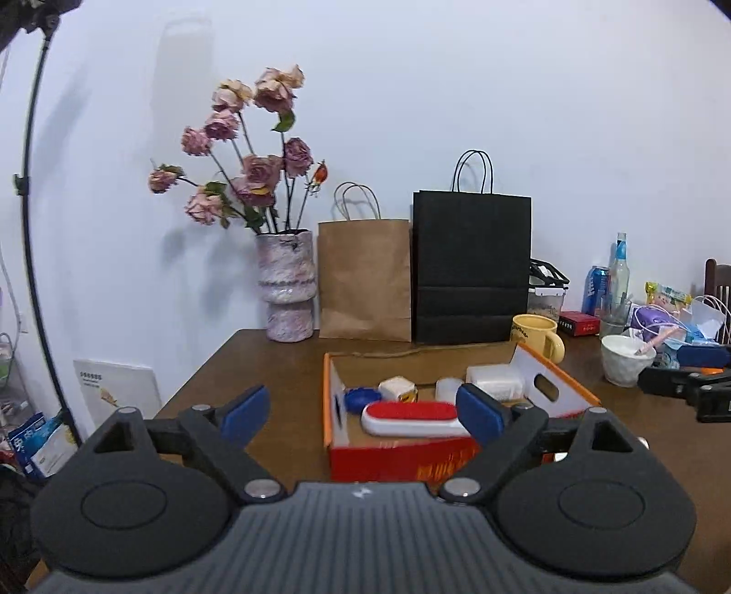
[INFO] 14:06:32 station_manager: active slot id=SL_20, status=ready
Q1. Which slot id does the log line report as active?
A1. SL_20

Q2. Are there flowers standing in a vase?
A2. Yes, there are

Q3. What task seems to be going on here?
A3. Packing or unpacking a box

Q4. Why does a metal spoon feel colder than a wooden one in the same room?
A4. Metal conducts heat away from your hand faster than wood does.

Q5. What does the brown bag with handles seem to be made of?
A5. Paper

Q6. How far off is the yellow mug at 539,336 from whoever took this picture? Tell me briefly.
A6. The distance from the camera to the yellow mug at 539,336 is 57.9 centimetres.

